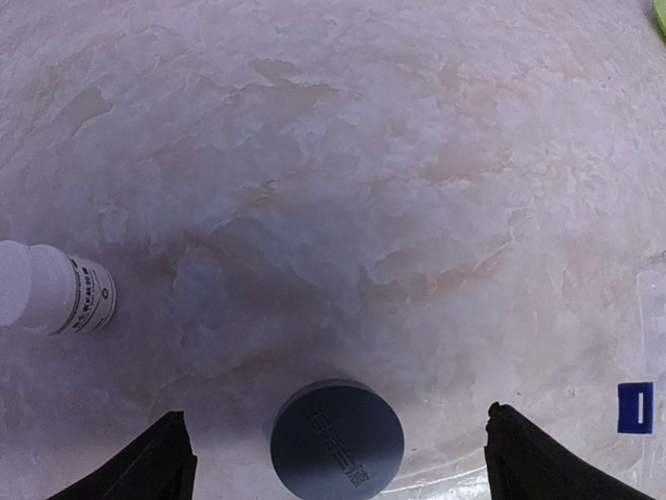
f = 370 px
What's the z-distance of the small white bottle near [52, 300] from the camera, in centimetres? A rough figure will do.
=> Looks like 10 cm.
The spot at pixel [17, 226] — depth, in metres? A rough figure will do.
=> Close to 0.14 m.
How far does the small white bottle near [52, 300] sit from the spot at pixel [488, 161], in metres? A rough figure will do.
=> Approximately 0.20 m.
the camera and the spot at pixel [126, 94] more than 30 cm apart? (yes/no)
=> No
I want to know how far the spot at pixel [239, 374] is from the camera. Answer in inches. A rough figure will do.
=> The camera is 6 in from the spot at pixel [239, 374].
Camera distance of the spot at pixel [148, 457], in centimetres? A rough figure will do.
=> Maybe 7 cm.
